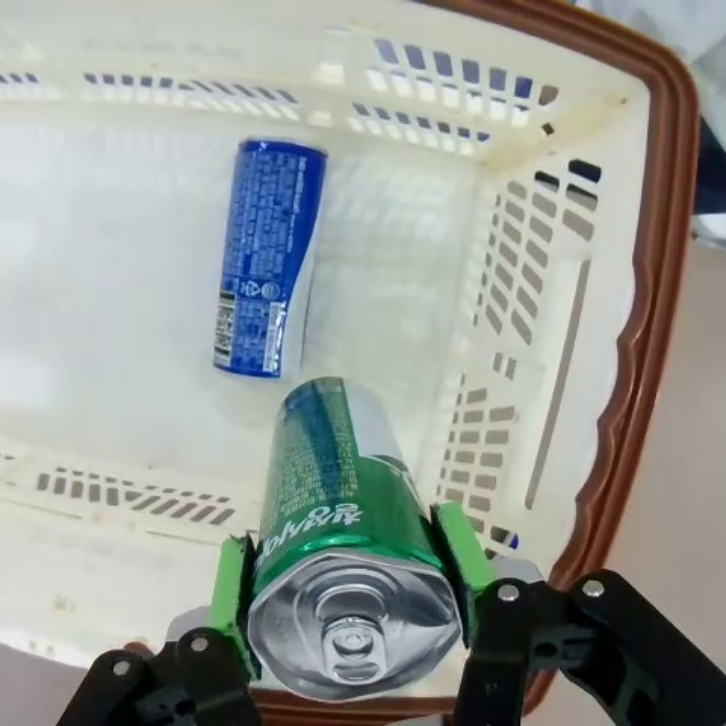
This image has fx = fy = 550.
Question: The blue can at x=269, y=254 is fixed in place. Closer to the camera or farther from it: which way does the green can at x=348, y=530 have to go to reach it? Return JSON.
Answer: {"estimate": "farther"}

Question: Is the blue can at x=269, y=254 too wide relative to a 7 cm gripper opening? Return JSON.
Answer: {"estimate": false}

Question: With the blue can at x=269, y=254 as the fixed target, is the green can at x=348, y=530 moved down or up in the image? Return JSON.
Answer: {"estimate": "up"}

